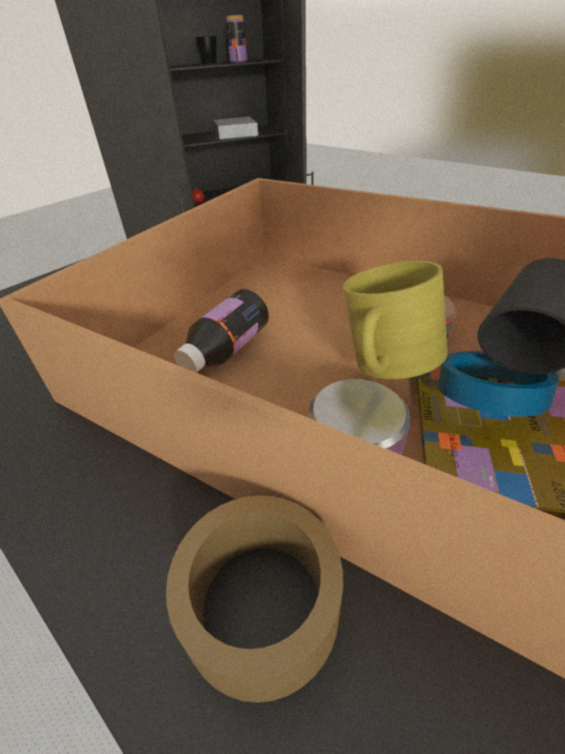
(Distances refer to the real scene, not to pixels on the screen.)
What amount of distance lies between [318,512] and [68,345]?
0.233m

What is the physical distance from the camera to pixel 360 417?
333 mm

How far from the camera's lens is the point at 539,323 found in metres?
0.364

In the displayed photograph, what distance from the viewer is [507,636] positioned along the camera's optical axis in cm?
23.2

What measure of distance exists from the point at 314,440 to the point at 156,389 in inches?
5.02

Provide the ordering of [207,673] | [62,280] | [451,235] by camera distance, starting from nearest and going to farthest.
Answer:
[207,673], [62,280], [451,235]

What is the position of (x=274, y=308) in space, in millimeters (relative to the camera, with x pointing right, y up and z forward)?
(-11, 91, 537)

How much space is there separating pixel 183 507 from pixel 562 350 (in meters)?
0.334

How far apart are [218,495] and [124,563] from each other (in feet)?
0.265

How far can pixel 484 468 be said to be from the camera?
319 mm

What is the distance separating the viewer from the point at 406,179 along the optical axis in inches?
158.76

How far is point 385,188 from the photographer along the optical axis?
150.67 inches

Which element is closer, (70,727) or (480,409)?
(480,409)

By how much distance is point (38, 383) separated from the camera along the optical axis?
44.5 centimetres

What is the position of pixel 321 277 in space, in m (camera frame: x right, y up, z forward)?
(0.059, 0.149, 0.600)

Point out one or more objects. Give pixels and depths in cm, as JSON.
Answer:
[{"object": "cup", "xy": [529, 330], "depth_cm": 36.4}]

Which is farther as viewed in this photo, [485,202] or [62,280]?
[485,202]

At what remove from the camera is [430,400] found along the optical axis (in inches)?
14.94
